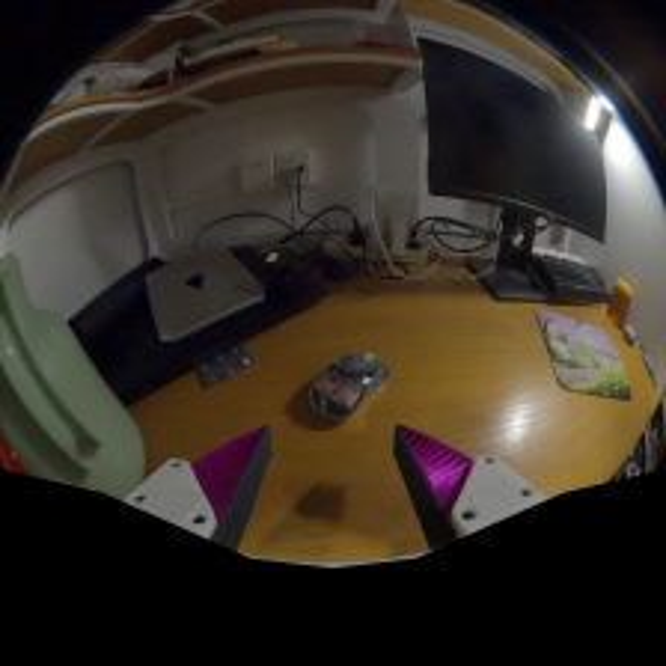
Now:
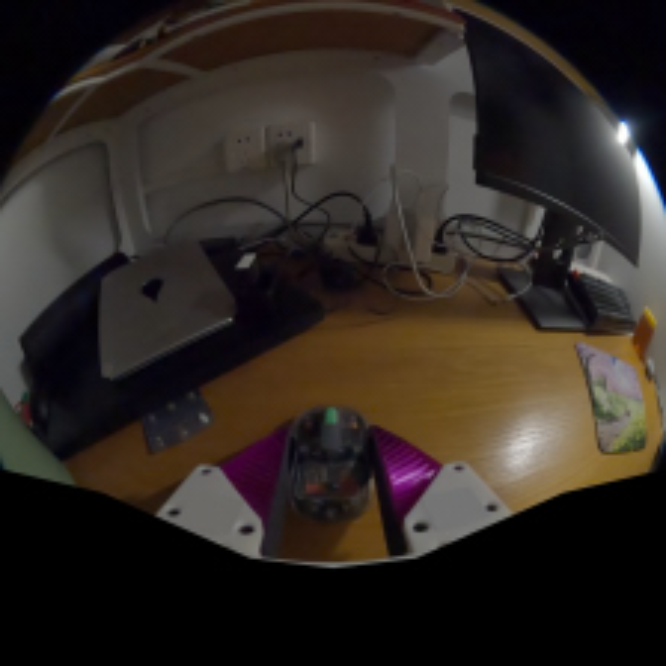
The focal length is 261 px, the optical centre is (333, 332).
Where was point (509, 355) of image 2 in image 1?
[467, 316]
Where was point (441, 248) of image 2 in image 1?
[414, 244]
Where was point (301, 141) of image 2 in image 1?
[302, 166]
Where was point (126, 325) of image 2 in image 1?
[178, 305]
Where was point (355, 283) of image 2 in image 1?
[348, 274]
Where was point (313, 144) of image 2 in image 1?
[311, 168]
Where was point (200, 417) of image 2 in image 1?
[244, 361]
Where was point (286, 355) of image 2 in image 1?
[302, 321]
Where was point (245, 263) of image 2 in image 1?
[271, 258]
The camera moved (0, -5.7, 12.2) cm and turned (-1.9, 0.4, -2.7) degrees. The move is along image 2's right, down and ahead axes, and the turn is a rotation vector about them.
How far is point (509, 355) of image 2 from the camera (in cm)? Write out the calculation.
Match in image 1: (467, 316)
Lens distortion: too large to triangulate
Depth ~ 27.2 cm
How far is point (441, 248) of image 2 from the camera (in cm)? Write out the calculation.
Match in image 1: (414, 244)
Lens distortion: too large to triangulate
Depth ~ 41.7 cm
